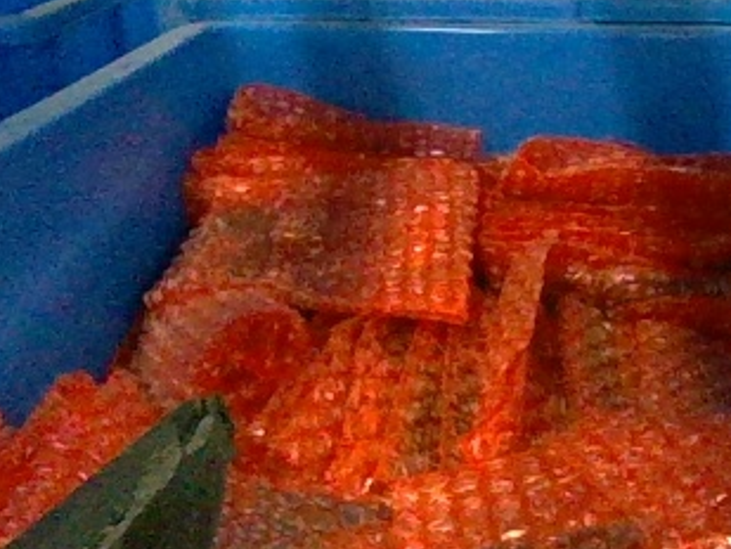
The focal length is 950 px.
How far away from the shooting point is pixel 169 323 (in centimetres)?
39.0

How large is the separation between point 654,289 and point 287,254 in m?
0.168

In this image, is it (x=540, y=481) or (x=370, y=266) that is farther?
(x=370, y=266)

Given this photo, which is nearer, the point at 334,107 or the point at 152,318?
the point at 152,318

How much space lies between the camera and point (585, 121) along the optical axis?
53.6cm

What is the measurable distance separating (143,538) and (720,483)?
0.702 feet

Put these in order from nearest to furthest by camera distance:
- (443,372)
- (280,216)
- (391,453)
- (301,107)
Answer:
(391,453)
(443,372)
(280,216)
(301,107)

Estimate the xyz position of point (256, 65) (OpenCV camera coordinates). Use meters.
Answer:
(-0.061, -0.121, 0.553)

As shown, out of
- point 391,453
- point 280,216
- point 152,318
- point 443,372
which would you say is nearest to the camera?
point 391,453

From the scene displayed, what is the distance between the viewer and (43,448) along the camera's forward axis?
288 millimetres

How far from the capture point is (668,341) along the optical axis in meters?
0.405

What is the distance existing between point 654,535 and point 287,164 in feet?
0.999

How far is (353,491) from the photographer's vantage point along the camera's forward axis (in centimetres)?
30.4

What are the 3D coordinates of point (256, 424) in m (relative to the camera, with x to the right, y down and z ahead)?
(-0.035, 0.050, 0.329)

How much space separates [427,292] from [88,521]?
0.319 m

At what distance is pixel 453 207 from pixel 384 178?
0.045 m

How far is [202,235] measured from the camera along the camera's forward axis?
1.531 ft

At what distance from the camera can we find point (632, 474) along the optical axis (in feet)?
0.888

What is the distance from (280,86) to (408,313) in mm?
215

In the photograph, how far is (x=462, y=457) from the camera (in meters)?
0.308

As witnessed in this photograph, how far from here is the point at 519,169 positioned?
17.64 inches

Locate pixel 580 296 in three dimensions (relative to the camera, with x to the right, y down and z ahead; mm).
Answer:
(99, 11, 427)

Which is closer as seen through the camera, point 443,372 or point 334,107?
point 443,372
